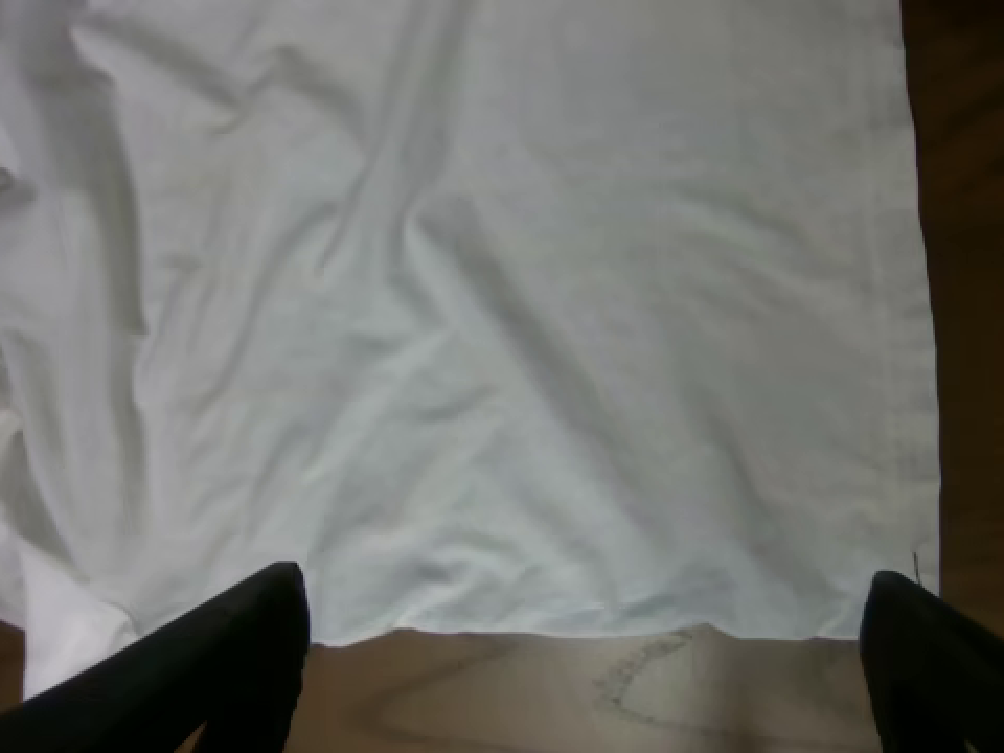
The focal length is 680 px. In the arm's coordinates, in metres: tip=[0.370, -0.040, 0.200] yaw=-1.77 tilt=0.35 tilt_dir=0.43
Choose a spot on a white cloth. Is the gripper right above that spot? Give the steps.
White cloth: at (427, 281)
Where the gripper would land: (689, 383)
Error right in the picture ≈ -0.123 m
Error up in the picture ≈ 0.044 m
Picture right, in the arm's axes = (cos(yaw), sin(yaw)) = (cos(-1.77), sin(-1.77)) = (-0.198, -0.980)
Picture up, in the arm's axes = (-sin(yaw), cos(yaw)) = (0.980, -0.198)
Move = error right × picture right + error up × picture up = -0.123 × (-0.198, -0.980) + 0.044 × (0.980, -0.198) = (0.067, 0.112) m
Goal = tip + move = (0.370, -0.040) + (0.067, 0.112) = (0.437, 0.072) m
Length of the move = √(0.067² + 0.112²) = 0.131 m
Lined up (within 0.02 m)? 0.131 ≥ 0.02, so no
